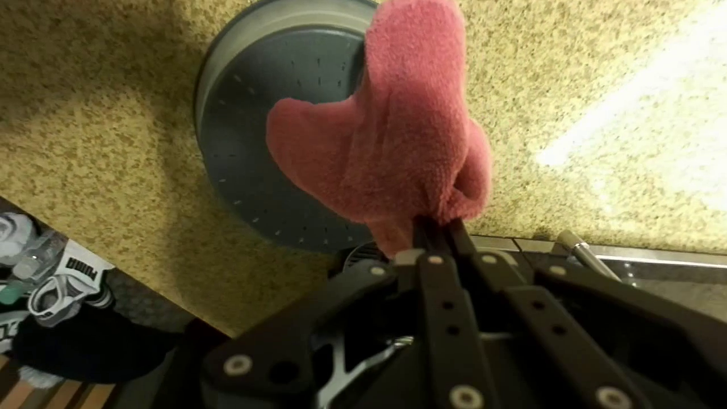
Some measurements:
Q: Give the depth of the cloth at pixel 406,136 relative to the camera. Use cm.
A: 15.6 centimeters
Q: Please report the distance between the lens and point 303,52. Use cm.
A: 33.2 centimeters
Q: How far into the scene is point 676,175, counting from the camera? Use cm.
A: 50.7 centimeters
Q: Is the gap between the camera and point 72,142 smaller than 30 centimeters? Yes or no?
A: no
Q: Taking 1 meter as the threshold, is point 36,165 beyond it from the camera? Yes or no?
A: no
